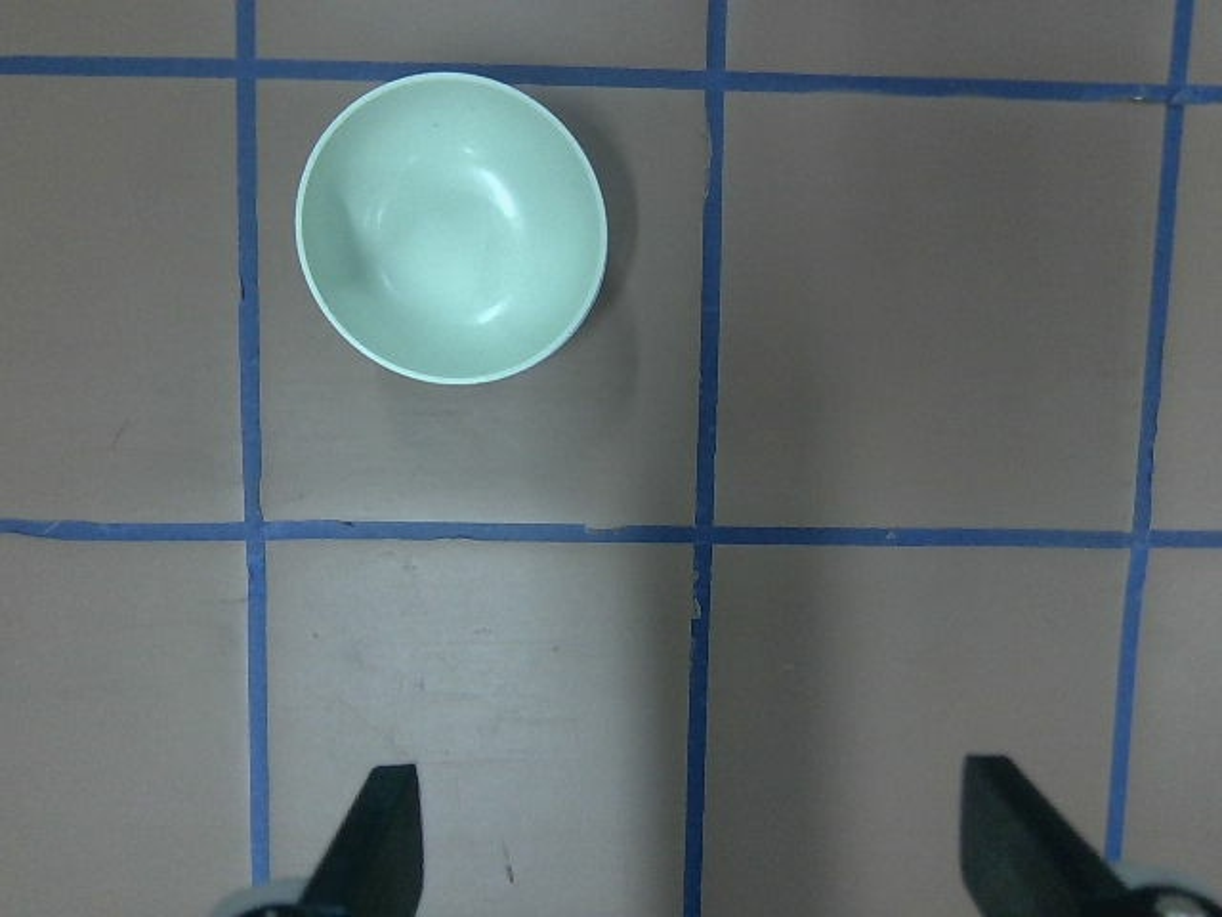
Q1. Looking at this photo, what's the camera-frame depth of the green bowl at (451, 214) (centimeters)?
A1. 45.2 cm

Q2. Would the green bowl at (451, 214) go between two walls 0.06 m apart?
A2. No

